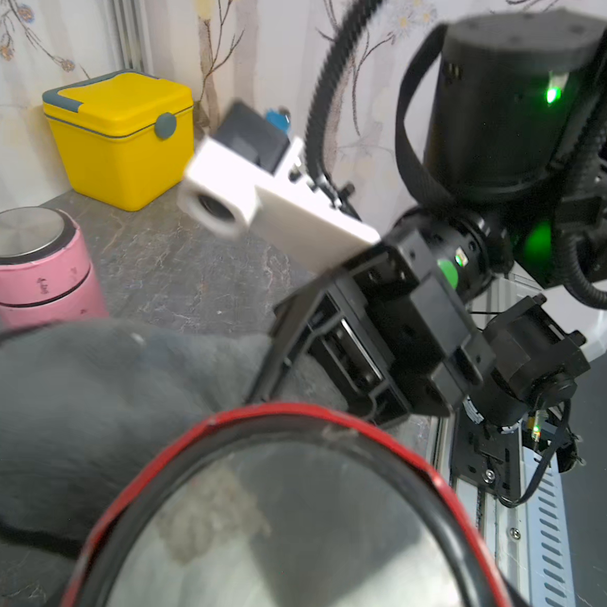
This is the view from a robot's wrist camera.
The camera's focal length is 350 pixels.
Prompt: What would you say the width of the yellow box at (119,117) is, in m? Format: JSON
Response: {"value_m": 0.236}

